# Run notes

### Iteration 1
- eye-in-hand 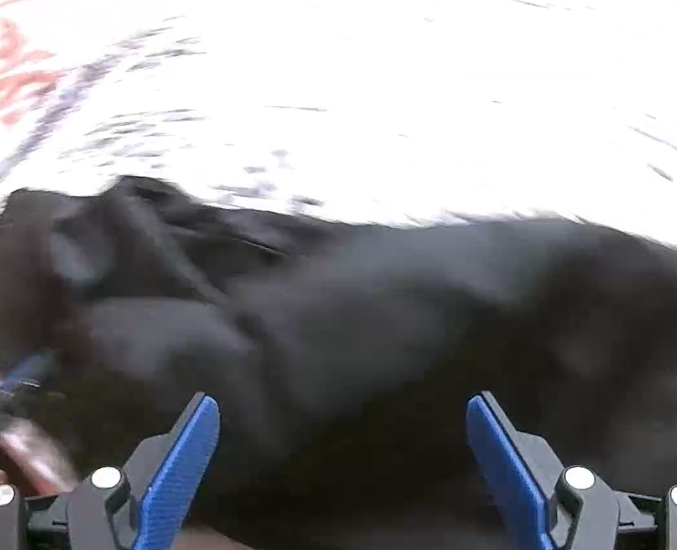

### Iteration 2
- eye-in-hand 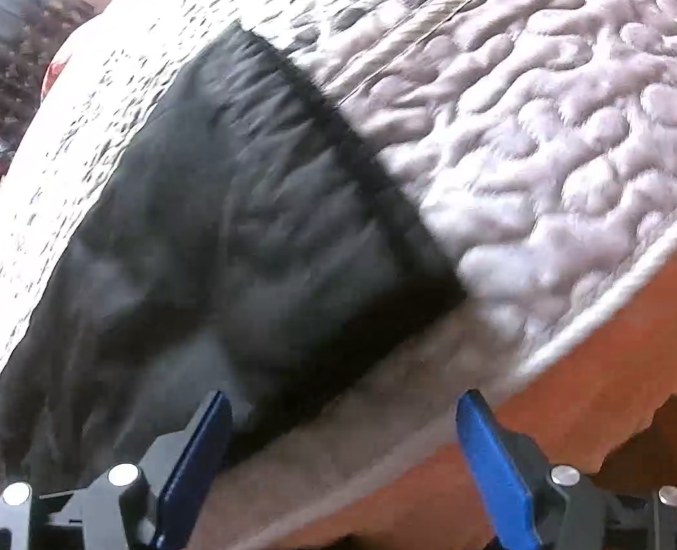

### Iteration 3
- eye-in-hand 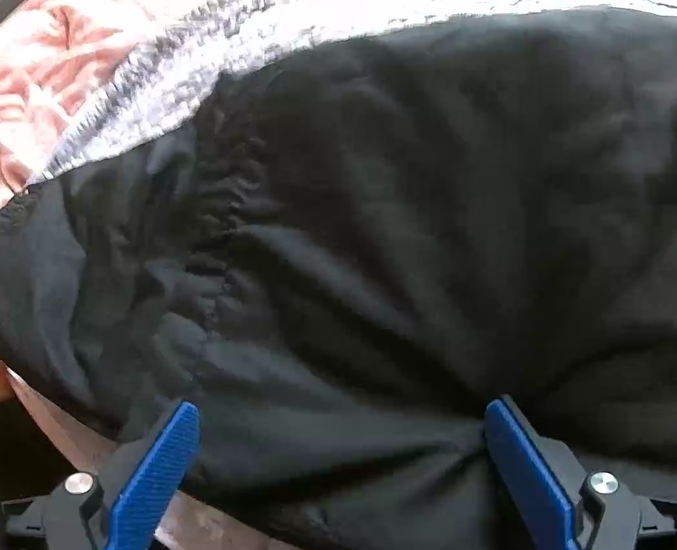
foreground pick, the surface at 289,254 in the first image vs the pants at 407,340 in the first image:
the pants at 407,340 in the first image
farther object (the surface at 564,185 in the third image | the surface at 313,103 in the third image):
the surface at 313,103 in the third image
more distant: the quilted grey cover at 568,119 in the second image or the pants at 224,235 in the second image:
the pants
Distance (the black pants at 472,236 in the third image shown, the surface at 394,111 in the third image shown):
0.048m
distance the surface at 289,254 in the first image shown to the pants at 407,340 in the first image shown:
0.101m
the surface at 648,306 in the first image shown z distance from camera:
0.180m
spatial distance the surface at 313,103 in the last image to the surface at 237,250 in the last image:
0.060m
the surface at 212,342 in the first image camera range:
0.203m
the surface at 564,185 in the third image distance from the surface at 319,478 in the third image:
0.108m
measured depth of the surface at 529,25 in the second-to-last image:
0.135m
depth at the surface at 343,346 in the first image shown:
0.187m
